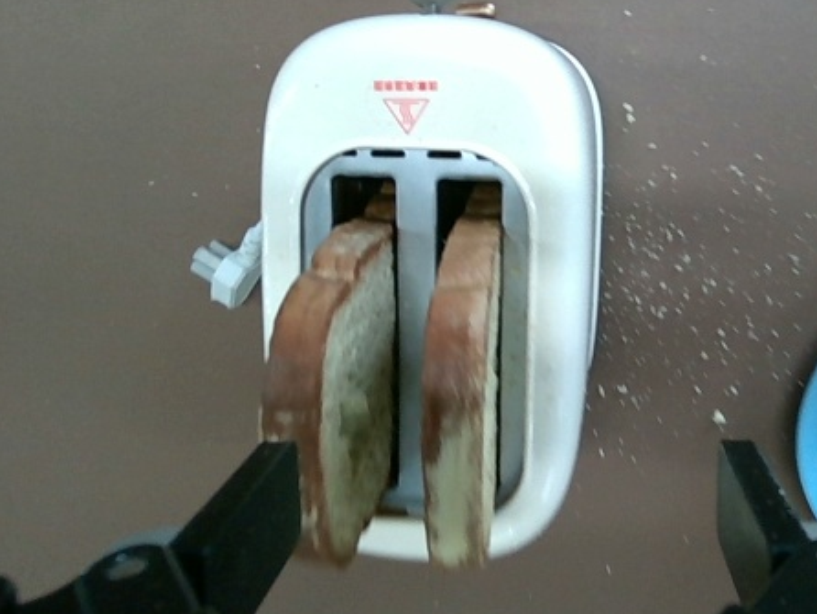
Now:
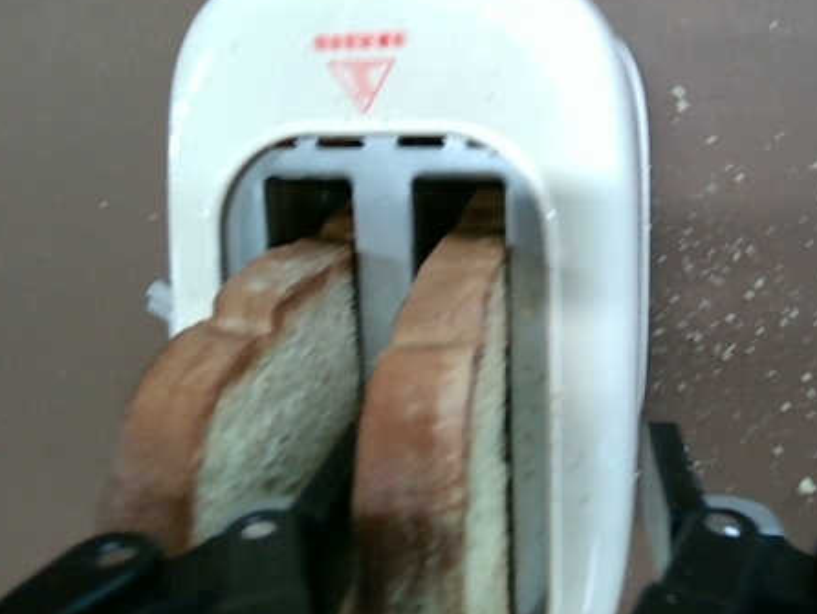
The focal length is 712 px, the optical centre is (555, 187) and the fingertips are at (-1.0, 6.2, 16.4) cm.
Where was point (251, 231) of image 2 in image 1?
[322, 213]
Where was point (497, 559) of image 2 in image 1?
[492, 437]
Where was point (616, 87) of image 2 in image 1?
[580, 121]
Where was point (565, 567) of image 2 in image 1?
[535, 447]
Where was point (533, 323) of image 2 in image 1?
[518, 279]
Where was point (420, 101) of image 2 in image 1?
[446, 128]
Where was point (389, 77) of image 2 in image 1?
[425, 111]
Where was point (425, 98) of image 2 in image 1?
[449, 125]
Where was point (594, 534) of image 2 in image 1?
[555, 424]
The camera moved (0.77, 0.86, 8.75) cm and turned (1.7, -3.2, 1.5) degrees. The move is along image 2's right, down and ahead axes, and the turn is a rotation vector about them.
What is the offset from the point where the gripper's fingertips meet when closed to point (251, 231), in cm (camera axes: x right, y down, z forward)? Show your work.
Match in image 1: (322, 213)
Lens distortion: small
Corrected for the turn = (322, 213) rotated by (-1.7, 3.2, -1.5) degrees = (366, 239)
Parallax in x = 366 - 251 = 115 px
Pixels from centre = 366 - 555 = -189 px
Depth = (focal length * move right - pixels from centre * move ahead) / parallax = (712 * 0.77 - (-189) * 8.75) / 115 = (548.24 - (-1653.75)) / 115 = 2201.99 / 115 = 19.1 cm
Right of the camera = (x - centre x) * depth / focal length = (251 - 555) * 19.1 / 712 = -8.2 cm
Down from the camera = (y - centre y) * depth / focal length = (231 - 187) * 19.1 / 712 = 1.2 cm
Offset = (right, down, depth) - fingertips = (-8.2, 1.2, 19.1) - (-1.0, 6.2, 16.4) = (-7.2, -5.0, 2.7) cm
If I closed now, would that point be between the fingertips? no
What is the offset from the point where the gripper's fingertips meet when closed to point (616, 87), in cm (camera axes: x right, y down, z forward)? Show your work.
Match in image 1: (580, 121)
Lens distortion: small
Corrected for the turn = (580, 121) rotated by (-1.7, 3.2, -1.5) degrees = (618, 141)
Parallax in y = 141 - 87 = 54 px
Pixels from centre = 141 - 187 = -46 px
Depth = (focal length * move down - pixels from centre * move ahead) / parallax = (712 * 0.86 - (-46) * 8.75) / 54 = (612.32 - (-402.5)) / 54 = 1014.82 / 54 = 18.8 cm
Right of the camera = (x - centre x) * depth / focal length = (616 - 555) * 18.8 / 712 = 1.6 cm
Down from the camera = (y - centre y) * depth / focal length = (87 - 187) * 18.8 / 712 = -2.6 cm
Offset = (right, down, depth) - fingertips = (1.6, -2.6, 18.8) - (-1.0, 6.2, 16.4) = (2.6, -8.8, 2.4) cm
If I closed now, would that point be between the fingertips? no
